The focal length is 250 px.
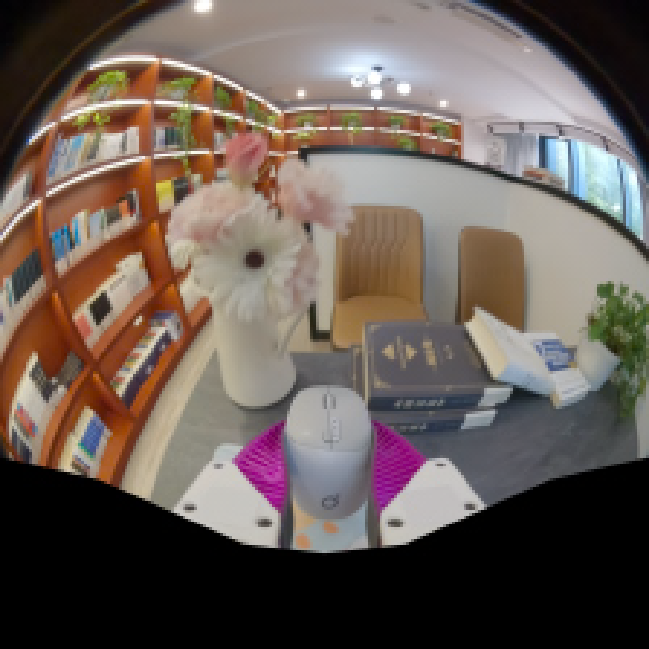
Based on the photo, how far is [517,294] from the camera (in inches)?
35.17

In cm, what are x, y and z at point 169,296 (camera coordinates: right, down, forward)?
(-108.2, -18.6, 152.0)

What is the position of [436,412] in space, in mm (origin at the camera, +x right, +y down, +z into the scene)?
(160, 128, 325)

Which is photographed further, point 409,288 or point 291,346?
point 291,346

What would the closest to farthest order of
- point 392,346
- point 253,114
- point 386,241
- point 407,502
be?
point 407,502
point 392,346
point 386,241
point 253,114

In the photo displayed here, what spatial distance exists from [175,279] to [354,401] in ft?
5.509

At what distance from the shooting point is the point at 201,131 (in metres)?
1.458

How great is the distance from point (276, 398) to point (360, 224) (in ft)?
3.046

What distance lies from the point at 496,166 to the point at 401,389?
1.412 meters

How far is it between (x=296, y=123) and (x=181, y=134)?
9.834 ft

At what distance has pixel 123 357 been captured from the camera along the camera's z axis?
123.3 centimetres

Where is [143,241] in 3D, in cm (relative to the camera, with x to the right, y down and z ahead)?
(-116.5, -52.5, 124.7)

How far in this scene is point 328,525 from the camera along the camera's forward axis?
0.753 feet

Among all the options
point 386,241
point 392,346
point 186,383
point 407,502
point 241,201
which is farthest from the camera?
point 186,383

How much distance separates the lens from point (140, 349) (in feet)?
4.398

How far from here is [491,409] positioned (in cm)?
31.3

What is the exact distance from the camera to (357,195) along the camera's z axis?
1122mm

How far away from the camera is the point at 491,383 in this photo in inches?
12.45

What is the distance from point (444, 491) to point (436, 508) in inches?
0.44

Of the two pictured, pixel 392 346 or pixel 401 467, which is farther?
pixel 392 346

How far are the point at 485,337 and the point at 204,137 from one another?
233.4 centimetres

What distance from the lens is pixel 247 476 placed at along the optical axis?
3.42 inches

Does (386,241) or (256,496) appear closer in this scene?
(256,496)
